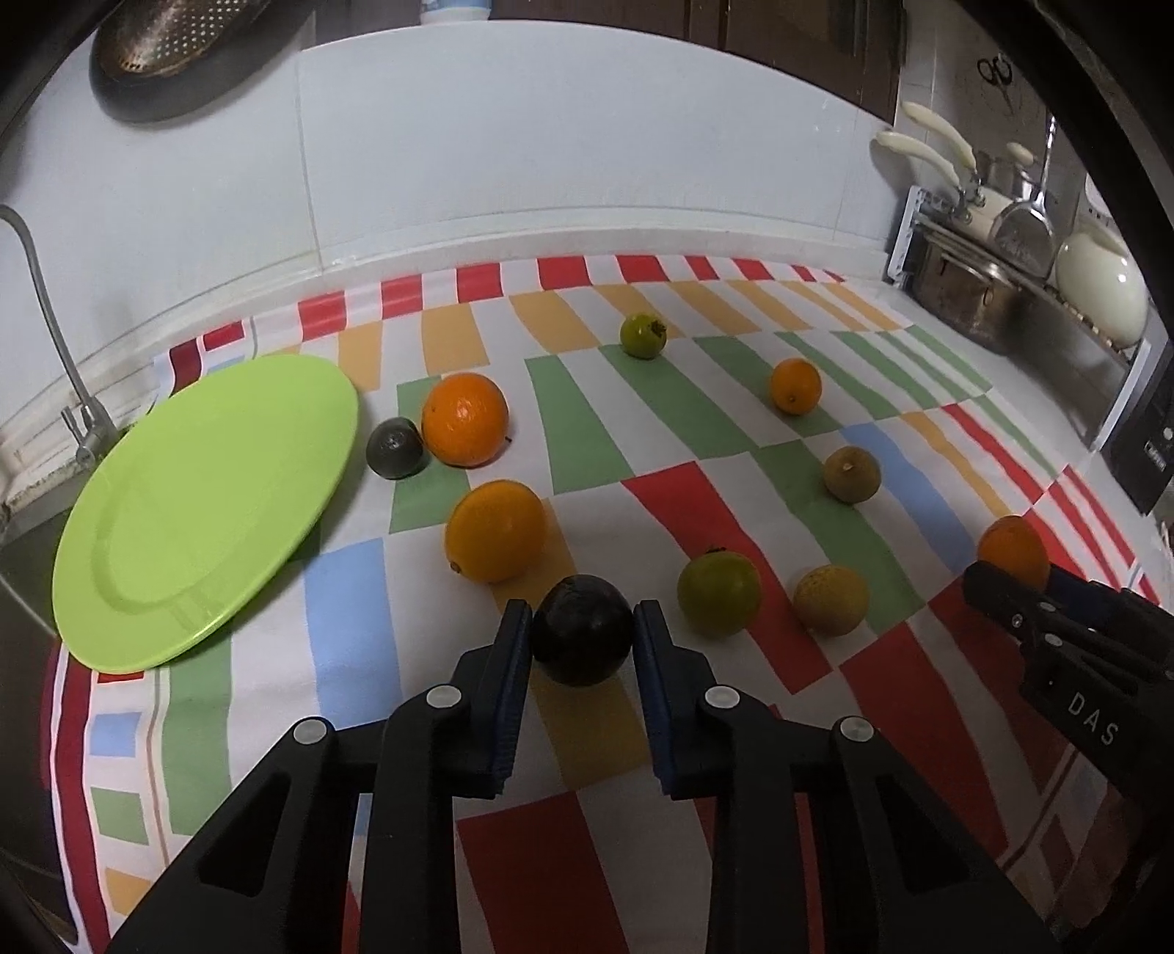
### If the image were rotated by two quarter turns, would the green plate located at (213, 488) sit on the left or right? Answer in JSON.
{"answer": "right"}

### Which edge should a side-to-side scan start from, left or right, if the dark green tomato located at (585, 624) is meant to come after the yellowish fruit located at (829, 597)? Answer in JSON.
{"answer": "right"}

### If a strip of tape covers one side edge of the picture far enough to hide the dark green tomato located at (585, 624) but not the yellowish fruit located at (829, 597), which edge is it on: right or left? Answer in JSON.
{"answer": "left"}

